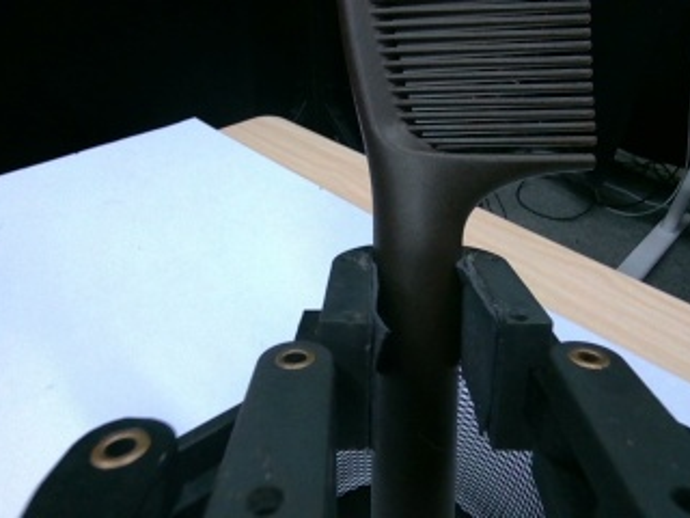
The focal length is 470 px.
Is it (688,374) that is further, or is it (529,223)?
(529,223)

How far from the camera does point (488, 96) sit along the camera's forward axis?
9.1cm

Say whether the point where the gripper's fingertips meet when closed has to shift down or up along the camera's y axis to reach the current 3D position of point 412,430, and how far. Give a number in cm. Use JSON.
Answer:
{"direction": "down", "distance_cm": 3.0}

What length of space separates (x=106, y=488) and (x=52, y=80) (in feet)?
3.870

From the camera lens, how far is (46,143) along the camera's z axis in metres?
1.045

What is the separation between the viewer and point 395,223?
0.306 ft

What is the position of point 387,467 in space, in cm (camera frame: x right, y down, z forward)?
(0.9, 4.6, 10.3)

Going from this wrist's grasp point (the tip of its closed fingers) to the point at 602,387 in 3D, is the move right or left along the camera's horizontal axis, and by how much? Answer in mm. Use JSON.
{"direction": "right", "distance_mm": 19}

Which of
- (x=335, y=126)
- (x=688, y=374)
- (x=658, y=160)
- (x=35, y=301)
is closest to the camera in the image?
(x=688, y=374)

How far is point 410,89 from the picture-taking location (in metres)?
0.092

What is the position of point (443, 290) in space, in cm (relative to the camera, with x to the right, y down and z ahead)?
(2.0, 0.6, 9.4)

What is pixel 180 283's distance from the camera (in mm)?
308

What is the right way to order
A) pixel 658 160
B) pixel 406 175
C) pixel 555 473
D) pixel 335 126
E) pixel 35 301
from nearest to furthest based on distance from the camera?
pixel 555 473 → pixel 406 175 → pixel 35 301 → pixel 335 126 → pixel 658 160

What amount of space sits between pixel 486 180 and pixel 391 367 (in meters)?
0.042

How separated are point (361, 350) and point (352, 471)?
0.134m

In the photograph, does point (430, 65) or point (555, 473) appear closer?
point (555, 473)

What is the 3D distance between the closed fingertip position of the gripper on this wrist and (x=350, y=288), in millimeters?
29

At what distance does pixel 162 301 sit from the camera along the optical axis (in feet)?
0.968

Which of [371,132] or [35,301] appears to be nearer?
[371,132]

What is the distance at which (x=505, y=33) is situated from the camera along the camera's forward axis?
0.291 feet

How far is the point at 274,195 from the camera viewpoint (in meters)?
0.390

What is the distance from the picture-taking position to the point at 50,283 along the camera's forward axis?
30.9 centimetres

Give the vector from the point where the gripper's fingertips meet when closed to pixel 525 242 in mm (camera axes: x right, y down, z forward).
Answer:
(127, -19, 253)

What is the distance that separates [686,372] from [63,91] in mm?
1179

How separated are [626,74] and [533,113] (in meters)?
1.595

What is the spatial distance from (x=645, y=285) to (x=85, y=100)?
45.03 inches

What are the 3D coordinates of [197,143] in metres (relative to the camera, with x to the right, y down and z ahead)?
(-0.142, -0.112, 0.463)
